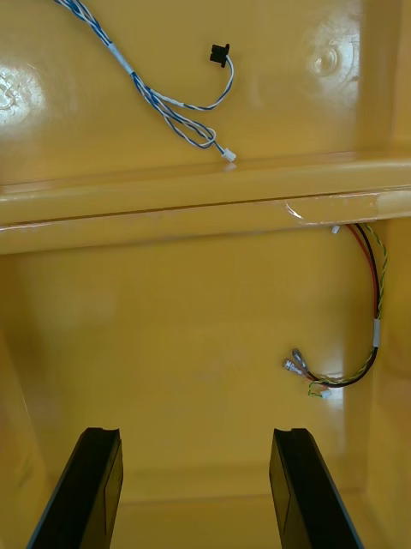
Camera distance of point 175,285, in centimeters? 25.7 centimeters
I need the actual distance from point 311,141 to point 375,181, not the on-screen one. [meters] 0.069 meters
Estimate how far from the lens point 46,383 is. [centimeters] 28.6 centimeters
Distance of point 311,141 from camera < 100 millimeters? No
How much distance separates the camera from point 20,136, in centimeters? 22.5 centimeters
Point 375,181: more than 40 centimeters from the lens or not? No
